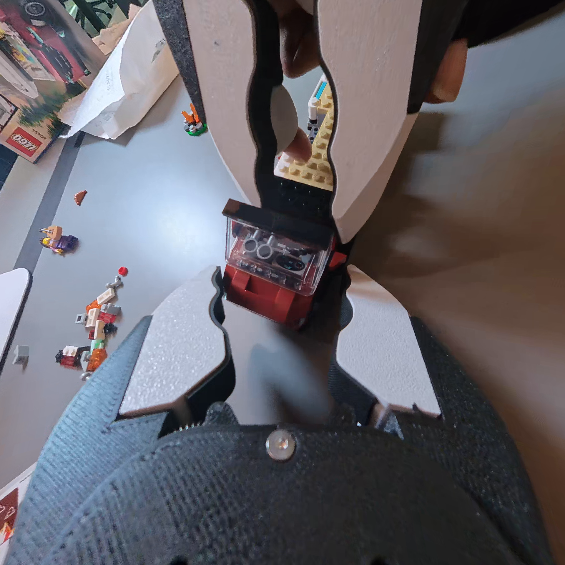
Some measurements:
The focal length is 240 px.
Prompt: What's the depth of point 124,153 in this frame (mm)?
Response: 302 mm

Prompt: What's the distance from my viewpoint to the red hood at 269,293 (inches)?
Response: 4.6 in

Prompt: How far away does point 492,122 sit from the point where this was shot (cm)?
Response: 15.1 cm

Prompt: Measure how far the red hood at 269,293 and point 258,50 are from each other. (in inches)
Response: 3.6 in

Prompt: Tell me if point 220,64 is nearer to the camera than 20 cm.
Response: yes

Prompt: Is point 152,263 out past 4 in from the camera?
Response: yes

